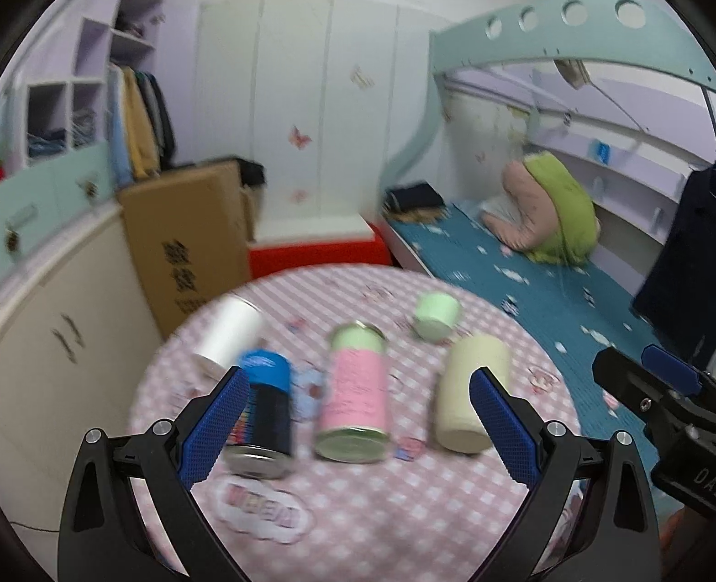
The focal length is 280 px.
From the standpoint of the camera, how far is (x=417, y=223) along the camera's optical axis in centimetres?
152.8

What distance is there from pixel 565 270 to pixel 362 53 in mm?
1662

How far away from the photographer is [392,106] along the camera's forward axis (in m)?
1.399

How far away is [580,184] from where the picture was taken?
1.233 metres

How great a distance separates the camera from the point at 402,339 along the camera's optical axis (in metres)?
0.378

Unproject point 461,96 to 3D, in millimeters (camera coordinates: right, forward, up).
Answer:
(671, 1404, 1258)

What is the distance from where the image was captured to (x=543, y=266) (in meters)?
1.227

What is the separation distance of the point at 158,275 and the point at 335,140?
1.185m

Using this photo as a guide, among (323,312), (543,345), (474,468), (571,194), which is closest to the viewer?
(474,468)

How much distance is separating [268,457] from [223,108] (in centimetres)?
166.6

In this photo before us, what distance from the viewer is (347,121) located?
141.2 cm

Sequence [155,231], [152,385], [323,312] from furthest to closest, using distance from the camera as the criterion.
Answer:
[155,231]
[323,312]
[152,385]

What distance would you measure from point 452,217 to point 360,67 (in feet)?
3.596

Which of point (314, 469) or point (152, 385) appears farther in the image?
point (152, 385)

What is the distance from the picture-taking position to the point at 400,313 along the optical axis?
0.427 m

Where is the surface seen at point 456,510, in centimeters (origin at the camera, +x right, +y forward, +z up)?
(8.9, 18.4, -19.8)

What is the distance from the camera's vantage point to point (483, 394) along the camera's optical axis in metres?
0.097

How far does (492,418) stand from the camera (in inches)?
3.42

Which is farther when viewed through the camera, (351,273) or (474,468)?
(351,273)

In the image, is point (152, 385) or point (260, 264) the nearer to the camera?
point (152, 385)

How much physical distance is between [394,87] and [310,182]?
2.570 feet

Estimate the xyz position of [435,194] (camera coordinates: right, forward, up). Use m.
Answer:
(0.452, 1.521, 0.559)

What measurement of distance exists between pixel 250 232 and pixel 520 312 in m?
1.265
